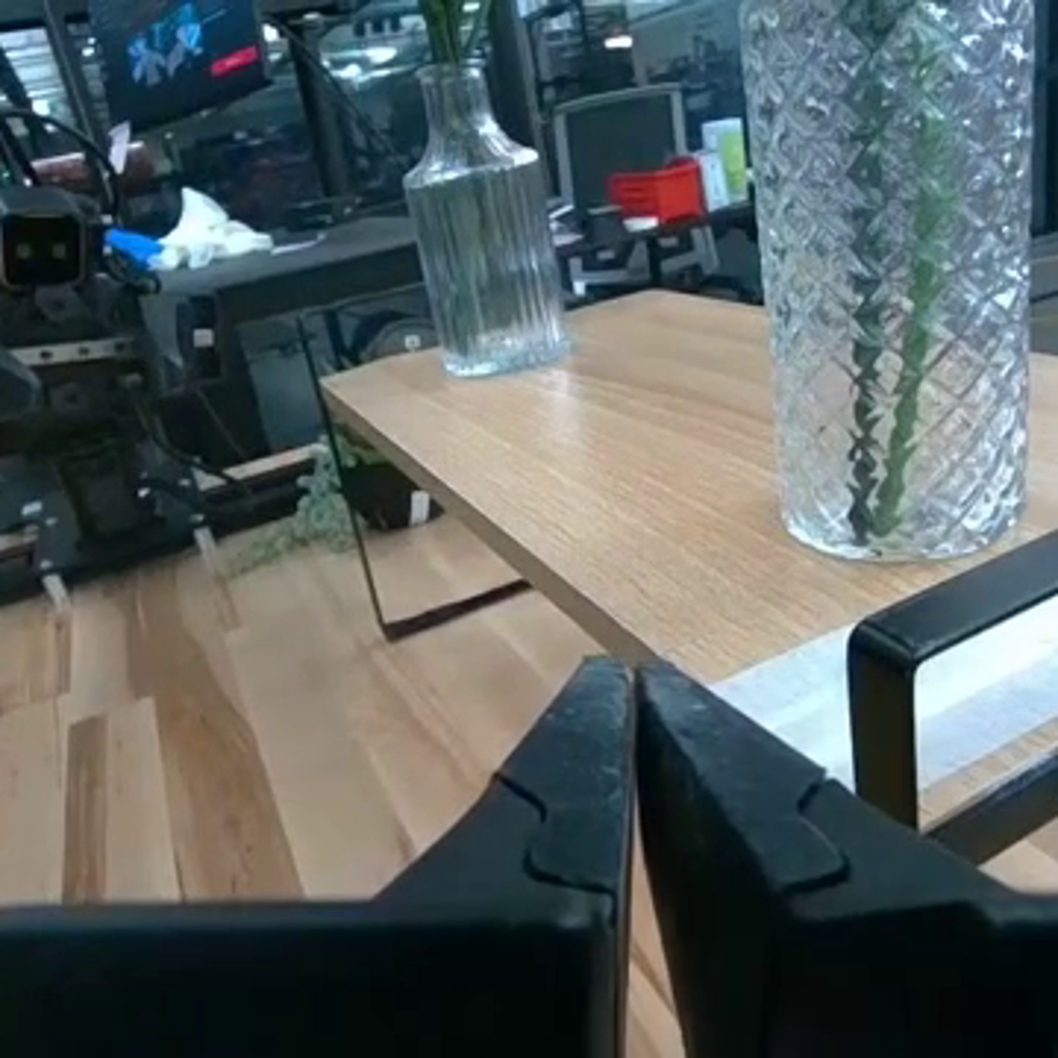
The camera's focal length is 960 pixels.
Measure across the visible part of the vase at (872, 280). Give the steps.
Physical span ≈ 5.2 cm
Edge pixels: (765, 280), (1027, 280)
Apparent span = 1027 - 765 = 262 px
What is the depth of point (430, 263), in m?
0.416
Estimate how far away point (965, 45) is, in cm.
16.8
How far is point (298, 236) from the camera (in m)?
1.398
